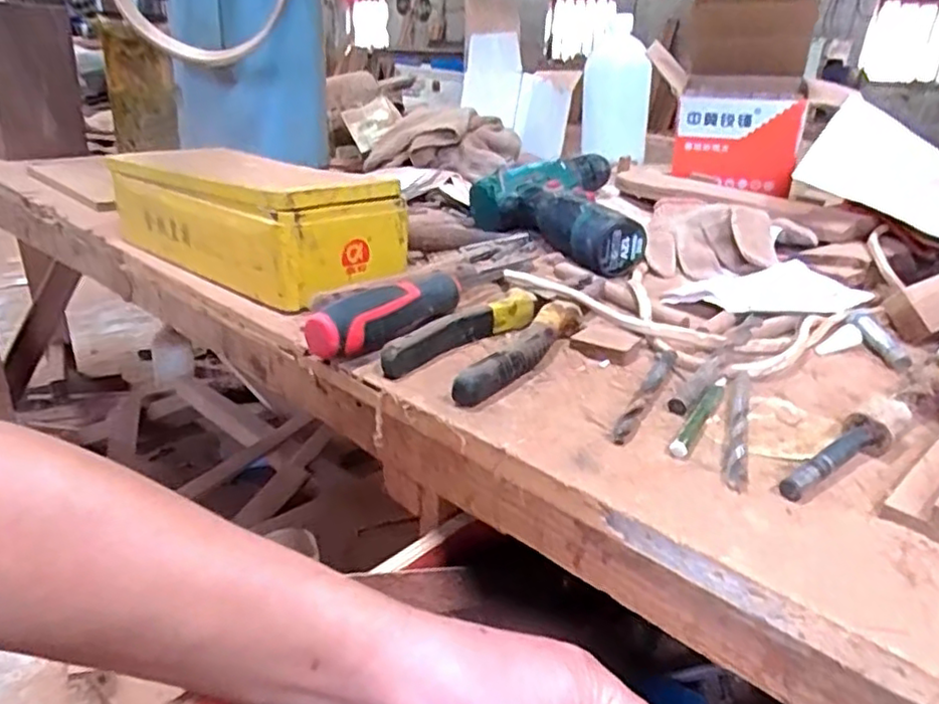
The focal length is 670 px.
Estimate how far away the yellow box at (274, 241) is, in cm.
50.3
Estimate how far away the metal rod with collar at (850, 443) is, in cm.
29.1
